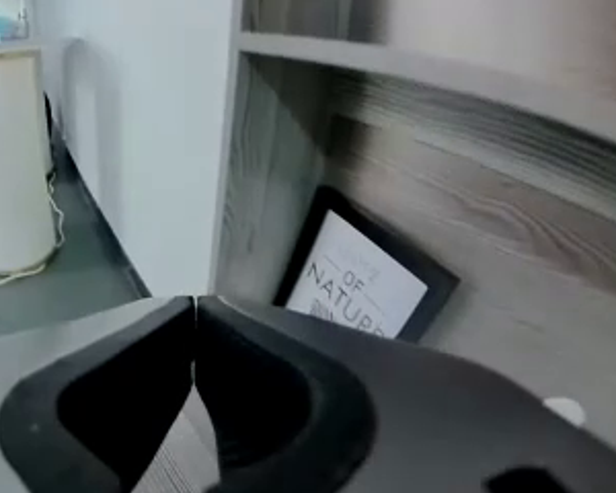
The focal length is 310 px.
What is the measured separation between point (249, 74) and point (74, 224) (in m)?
1.282

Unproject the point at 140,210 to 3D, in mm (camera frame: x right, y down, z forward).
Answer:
(-437, -79, 747)

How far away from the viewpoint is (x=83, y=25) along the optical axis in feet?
2.480

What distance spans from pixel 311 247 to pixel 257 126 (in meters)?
0.161

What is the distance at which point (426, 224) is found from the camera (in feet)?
0.938

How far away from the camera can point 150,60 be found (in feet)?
1.636

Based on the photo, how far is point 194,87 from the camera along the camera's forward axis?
0.436 metres

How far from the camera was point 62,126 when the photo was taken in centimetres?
142.5

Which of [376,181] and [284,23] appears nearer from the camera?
[284,23]

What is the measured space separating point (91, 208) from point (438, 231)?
1424mm

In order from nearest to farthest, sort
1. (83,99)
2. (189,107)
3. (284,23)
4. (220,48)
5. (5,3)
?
(284,23) < (220,48) < (189,107) < (83,99) < (5,3)

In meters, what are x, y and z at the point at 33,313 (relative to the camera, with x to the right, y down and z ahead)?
(-0.789, 0.268, 0.729)

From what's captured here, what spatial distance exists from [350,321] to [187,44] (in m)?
0.463

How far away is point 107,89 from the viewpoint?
2.342ft

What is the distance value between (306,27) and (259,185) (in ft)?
0.454

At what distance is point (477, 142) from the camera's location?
0.742ft

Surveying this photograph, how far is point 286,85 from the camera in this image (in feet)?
0.743

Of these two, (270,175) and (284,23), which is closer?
(284,23)

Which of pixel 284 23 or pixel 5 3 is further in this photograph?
pixel 5 3

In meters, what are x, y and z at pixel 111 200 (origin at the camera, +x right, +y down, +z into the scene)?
(-0.661, -0.130, 0.918)

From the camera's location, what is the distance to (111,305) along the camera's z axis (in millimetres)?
875

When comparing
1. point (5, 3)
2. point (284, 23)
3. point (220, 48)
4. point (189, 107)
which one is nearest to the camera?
point (284, 23)
